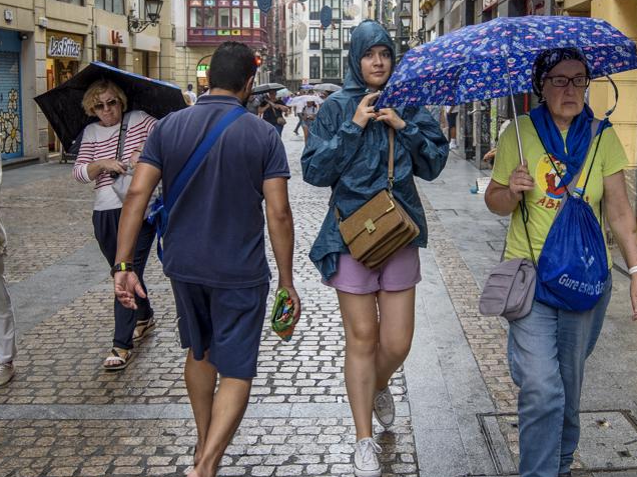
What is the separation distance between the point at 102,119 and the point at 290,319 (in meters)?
2.73

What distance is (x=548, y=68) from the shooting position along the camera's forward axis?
3808 mm

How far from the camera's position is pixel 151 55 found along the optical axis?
1412 inches

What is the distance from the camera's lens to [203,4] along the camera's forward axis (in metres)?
61.2

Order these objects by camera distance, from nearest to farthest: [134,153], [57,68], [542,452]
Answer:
[542,452]
[134,153]
[57,68]

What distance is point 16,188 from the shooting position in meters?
17.3

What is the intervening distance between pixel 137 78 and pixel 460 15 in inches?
750

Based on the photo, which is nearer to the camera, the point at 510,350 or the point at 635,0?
the point at 510,350

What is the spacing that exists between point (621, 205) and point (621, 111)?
679cm

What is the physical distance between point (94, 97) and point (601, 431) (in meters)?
3.53

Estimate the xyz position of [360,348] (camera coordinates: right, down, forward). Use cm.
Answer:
(18, 49, 445)

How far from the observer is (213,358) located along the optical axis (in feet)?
13.1

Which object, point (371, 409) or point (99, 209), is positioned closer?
point (371, 409)

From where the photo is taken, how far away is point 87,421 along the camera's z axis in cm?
513

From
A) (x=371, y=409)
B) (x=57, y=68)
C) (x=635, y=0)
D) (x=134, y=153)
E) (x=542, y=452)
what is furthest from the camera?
(x=57, y=68)

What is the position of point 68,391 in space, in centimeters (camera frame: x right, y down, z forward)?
(-140, 85, 564)

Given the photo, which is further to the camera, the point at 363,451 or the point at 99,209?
the point at 99,209

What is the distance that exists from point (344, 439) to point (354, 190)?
129 cm

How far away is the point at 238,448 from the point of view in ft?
15.6

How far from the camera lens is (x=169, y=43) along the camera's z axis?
36.5m

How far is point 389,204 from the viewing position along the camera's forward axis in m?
4.18

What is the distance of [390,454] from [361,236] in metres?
1.10

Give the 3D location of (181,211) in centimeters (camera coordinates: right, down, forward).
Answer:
(-54, -11, 394)
